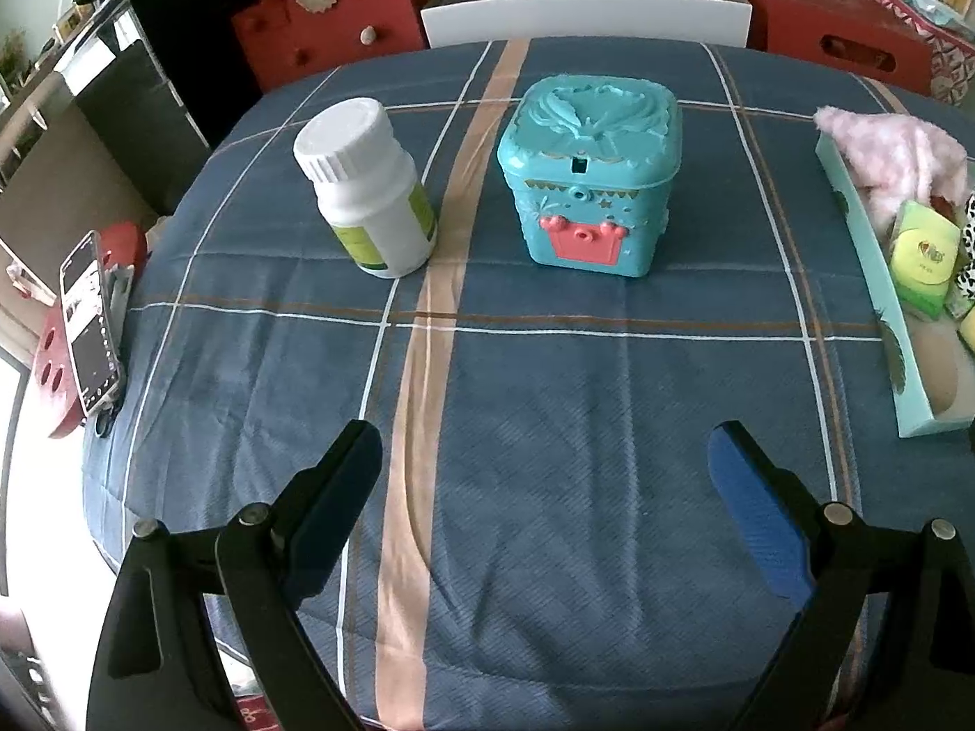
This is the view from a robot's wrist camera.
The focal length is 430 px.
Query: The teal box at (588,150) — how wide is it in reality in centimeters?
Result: 7.4 cm
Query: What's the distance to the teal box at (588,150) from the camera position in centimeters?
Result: 16.8 cm
